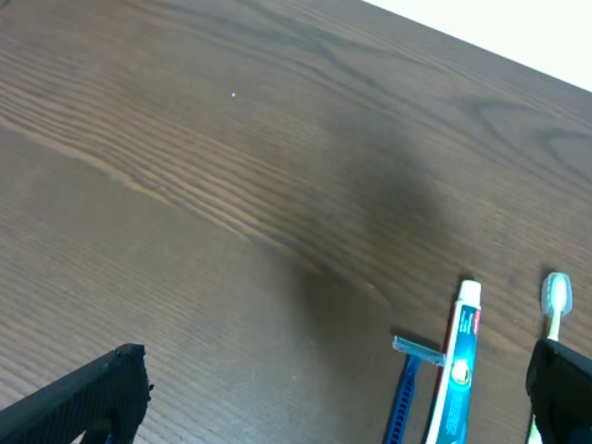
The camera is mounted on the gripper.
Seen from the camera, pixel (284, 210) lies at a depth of 37.5 centimeters.
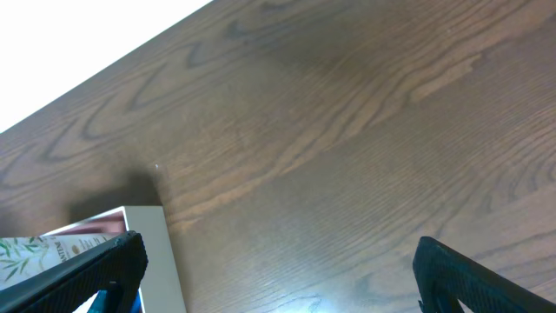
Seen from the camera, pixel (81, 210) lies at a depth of 49.7 centimeters.
